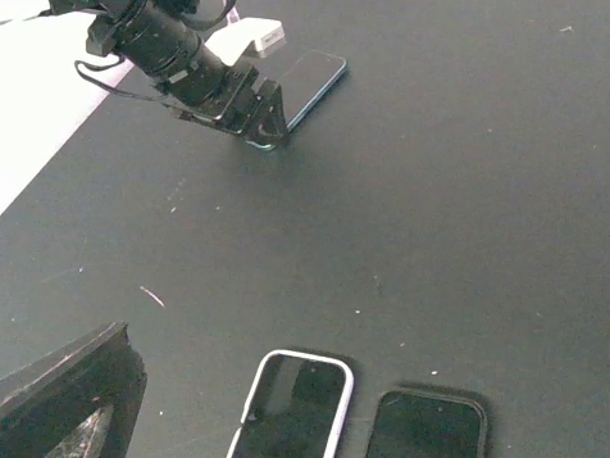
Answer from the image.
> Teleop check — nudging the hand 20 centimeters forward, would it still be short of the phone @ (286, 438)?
No
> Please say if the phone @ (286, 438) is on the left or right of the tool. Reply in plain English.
To reach the phone @ (286, 438), the hand has to go left.
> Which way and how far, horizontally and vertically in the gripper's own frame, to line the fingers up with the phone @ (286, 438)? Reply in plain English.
The alignment correction needed for the phone @ (286, 438) in the gripper's own frame is 5.9 centimeters left and 24.7 centimeters down.
